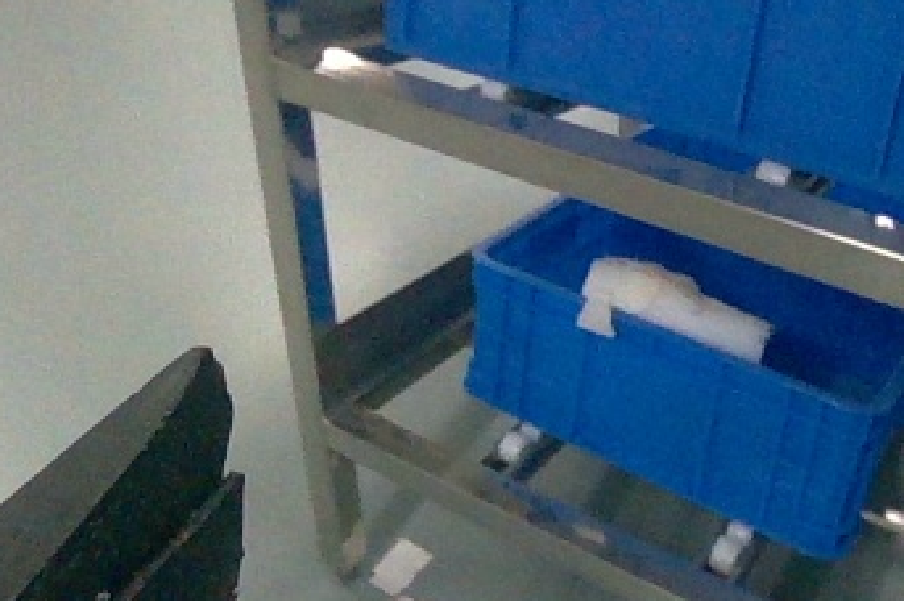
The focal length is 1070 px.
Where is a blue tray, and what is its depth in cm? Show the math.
Location: (776, 441)
Edges: (475, 283), (887, 444)
Size in the image = sqrt((887 - 475)**2 + (444 - 283)**2) = 442 px
Physical size ~ 41.4 cm
Depth = focal length * physical size / size in the image = 1070 * 41.4 / 442 = 100.2 cm
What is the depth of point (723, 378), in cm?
94.4
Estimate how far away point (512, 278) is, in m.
1.034
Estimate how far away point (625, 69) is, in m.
0.773
